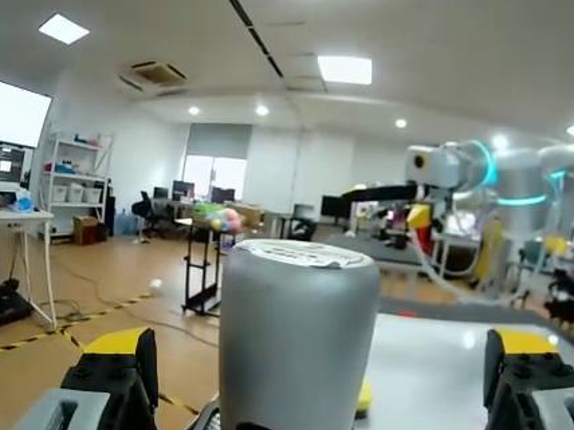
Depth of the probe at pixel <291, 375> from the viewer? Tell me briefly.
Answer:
Estimated at 0.2 ft.
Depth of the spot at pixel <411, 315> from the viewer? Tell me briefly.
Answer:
Estimated at 1.8 ft.
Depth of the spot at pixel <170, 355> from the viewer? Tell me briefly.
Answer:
Estimated at 4.9 ft.
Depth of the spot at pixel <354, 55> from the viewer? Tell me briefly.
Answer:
Estimated at 8.7 ft.
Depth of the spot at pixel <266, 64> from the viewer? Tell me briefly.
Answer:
Estimated at 10.4 ft.
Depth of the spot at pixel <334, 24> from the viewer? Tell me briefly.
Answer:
Estimated at 7.1 ft.
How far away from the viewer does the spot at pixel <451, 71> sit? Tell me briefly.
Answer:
I'd say 8.0 ft.
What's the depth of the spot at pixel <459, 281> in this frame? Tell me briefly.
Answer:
About 12.9 ft from the camera.
